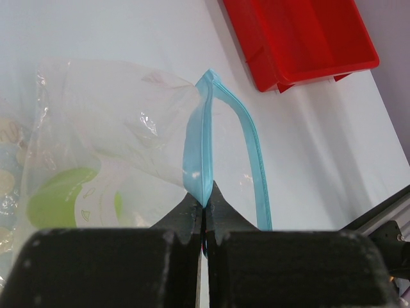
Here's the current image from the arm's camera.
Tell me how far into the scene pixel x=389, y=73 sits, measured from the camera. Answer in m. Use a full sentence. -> Along the camera's viewing axis, pixel x=389, y=73 is 0.642 metres out.
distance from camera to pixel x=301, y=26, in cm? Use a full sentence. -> Measured from the camera, pixel x=301, y=26 is 55.3 centimetres away.
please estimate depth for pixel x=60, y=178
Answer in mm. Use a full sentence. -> The range from the camera to pixel x=60, y=178 is 287 millimetres.
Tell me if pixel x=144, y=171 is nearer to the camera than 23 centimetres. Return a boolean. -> false
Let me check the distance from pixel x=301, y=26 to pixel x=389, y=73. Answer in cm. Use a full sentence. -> The 3D distance between pixel x=301, y=26 and pixel x=389, y=73 comes to 28.2 centimetres.
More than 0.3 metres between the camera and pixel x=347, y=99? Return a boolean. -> true
